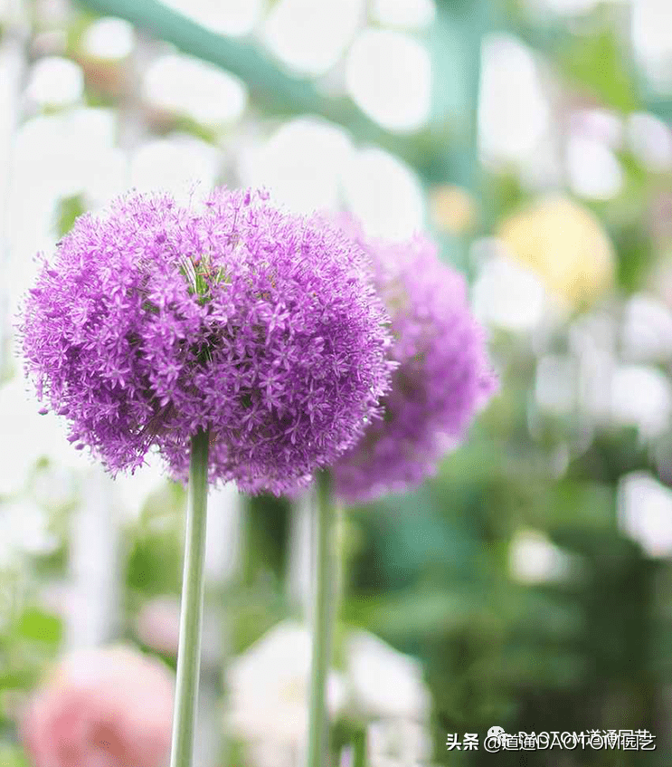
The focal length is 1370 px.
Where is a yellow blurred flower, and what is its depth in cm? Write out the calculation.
Location: (563, 248)
Opposite edges: (520, 212), (609, 287)
Span in pixels = sqrt((609 - 520)**2 + (287 - 212)**2) = 116 px
Physical span ~ 10.6 cm
Distance from the camera = focal length * physical span / span in pixels = 1370 * 10.6 / 116 = 125.2 cm
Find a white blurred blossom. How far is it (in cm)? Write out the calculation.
Location: (276, 689)
Opposite edges: (259, 743), (297, 623)
Span in pixels = sqrt((297 - 259)**2 + (743 - 623)**2) = 126 px
Physical span ~ 7.6 cm
Distance from the camera = focal length * physical span / span in pixels = 1370 * 7.6 / 126 = 82.6 cm
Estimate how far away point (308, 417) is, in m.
0.52
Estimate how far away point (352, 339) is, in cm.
51.7
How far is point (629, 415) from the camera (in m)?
1.55
